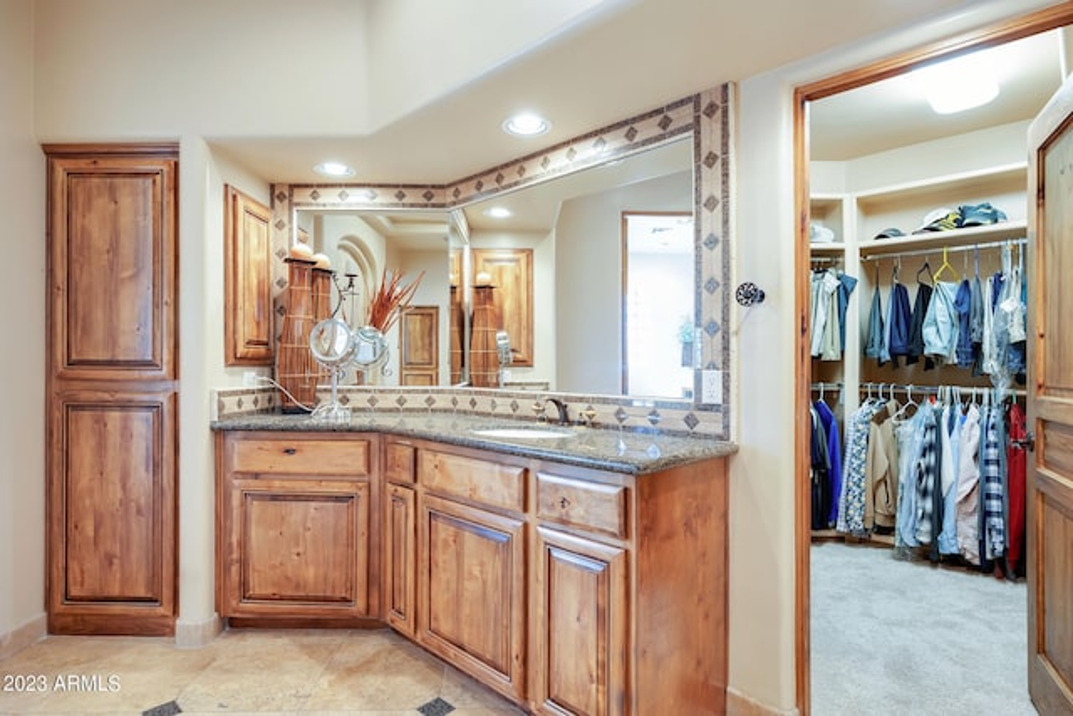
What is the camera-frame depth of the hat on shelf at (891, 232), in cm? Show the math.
Opposite edges: (873, 237), (905, 233)
True size parallel to the image plane ≈ 19.6 cm
Size in the image = √((905 − 873)² + (237 − 233)²) = 32 px
Focal length ≈ 540 px
Depth = focal length × true size ÷ size in the image = 540 × 19.6 ÷ 32 = 330.8 cm
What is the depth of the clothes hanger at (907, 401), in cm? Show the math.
Opposite edges: (907, 384), (907, 418)
True size parallel to the image plane ≈ 21.2 cm
Size in the image = 418 − 384 = 34 px
Depth = focal length × true size ÷ size in the image = 540 × 21.2 ÷ 34 = 336.7 cm
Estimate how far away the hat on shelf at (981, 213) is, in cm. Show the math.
Opposite edges: (958, 222), (1006, 216)
True size parallel to the image plane ≈ 26.8 cm
Size in the image = √((1006 − 958)² + (222 − 216)²) = 48 px
Depth = focal length × true size ÷ size in the image = 540 × 26.8 ÷ 48 = 301.5 cm
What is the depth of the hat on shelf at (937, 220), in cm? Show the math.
Opposite edges: (914, 230), (957, 227)
True size parallel to the image plane ≈ 24.8 cm
Size in the image = √((957 − 914)² + (230 − 227)²) = 43 px
Depth = focal length × true size ÷ size in the image = 540 × 24.8 ÷ 43 = 311.4 cm
